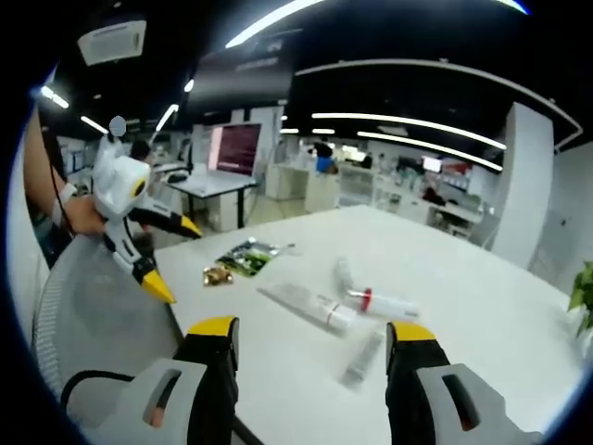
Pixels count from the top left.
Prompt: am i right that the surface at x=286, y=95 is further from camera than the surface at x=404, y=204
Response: Nope.

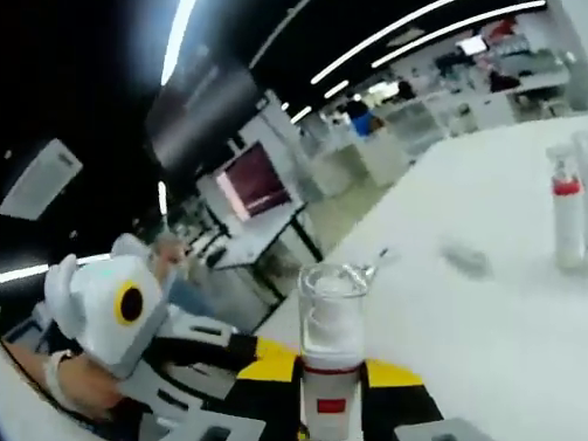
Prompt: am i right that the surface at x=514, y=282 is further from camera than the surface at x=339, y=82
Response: Nope.

